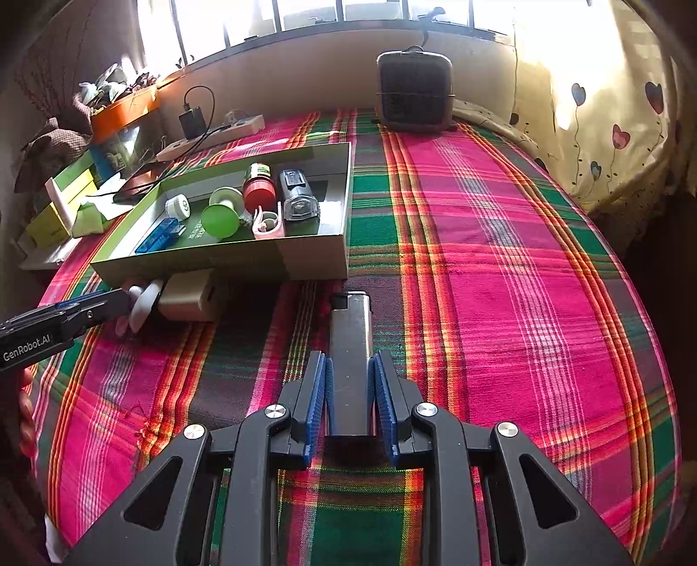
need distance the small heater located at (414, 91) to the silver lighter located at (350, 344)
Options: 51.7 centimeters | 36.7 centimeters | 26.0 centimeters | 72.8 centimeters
36.7 centimeters
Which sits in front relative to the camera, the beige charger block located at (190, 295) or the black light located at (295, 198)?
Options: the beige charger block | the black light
the beige charger block
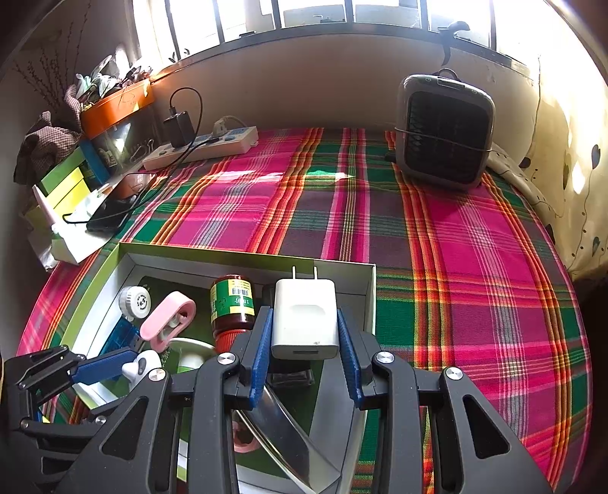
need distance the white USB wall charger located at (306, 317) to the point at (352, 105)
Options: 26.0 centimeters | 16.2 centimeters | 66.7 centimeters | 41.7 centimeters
41.7 centimeters
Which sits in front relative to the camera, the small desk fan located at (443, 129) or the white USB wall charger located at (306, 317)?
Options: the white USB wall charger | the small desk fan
the white USB wall charger
